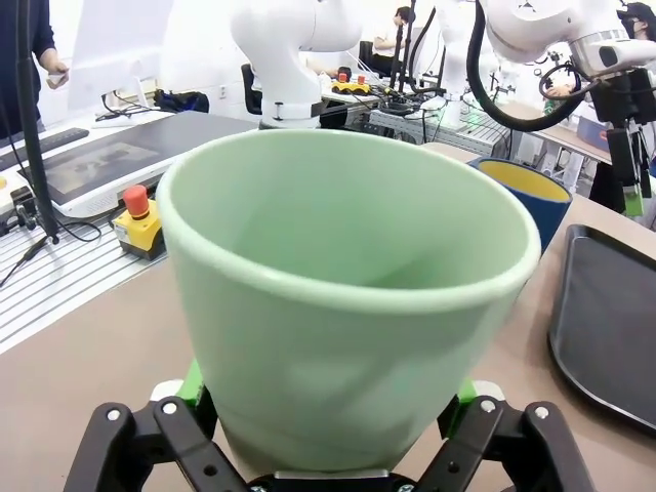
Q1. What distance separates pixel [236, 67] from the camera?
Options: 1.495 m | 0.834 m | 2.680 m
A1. 2.680 m

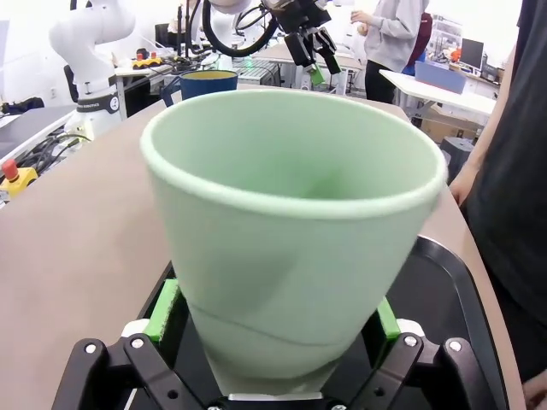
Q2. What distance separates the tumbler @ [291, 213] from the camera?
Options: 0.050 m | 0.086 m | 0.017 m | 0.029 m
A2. 0.050 m

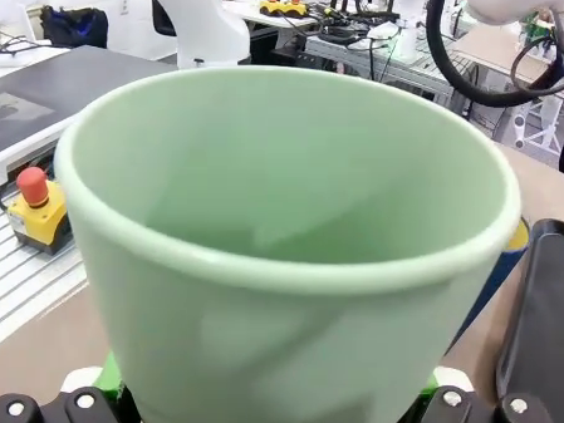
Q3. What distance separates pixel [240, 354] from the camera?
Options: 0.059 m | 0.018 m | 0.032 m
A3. 0.059 m

